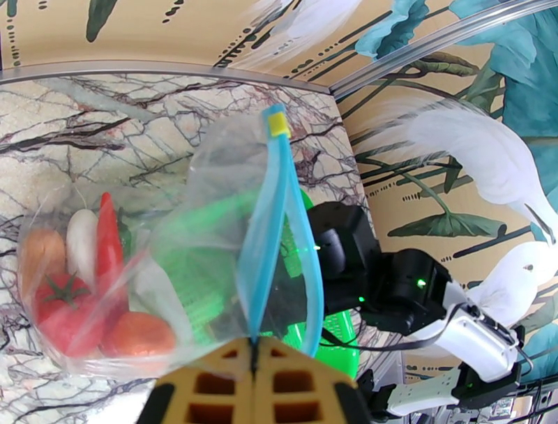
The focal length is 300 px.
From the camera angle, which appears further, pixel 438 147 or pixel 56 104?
pixel 438 147

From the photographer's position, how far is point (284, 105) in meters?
0.616

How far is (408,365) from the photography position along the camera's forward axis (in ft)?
2.576

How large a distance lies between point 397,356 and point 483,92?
79.6cm

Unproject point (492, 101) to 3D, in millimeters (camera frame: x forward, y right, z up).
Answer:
(485, 566, 259)

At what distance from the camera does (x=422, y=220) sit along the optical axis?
2.303ft

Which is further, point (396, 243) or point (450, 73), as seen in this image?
point (396, 243)

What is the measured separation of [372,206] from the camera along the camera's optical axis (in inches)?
31.72

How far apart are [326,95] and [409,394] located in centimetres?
76.5

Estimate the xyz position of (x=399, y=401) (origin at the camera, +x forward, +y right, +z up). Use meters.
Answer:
(0.430, 0.281, -0.387)

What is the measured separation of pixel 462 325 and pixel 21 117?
0.609 metres

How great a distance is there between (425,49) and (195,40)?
57.3cm

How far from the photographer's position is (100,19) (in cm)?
27.5

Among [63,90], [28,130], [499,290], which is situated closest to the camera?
[28,130]

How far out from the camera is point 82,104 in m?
0.336

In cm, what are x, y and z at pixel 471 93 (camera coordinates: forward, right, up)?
(52.3, 52.5, 28.5)

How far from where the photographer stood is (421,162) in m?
0.675

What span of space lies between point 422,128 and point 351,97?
0.232 metres

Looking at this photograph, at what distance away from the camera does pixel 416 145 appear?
2.212ft

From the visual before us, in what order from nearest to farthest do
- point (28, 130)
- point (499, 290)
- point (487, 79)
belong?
point (28, 130), point (487, 79), point (499, 290)

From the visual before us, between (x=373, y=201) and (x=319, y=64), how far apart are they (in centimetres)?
41.3

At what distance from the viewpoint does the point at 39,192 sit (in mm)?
281

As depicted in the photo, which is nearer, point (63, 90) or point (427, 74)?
point (63, 90)
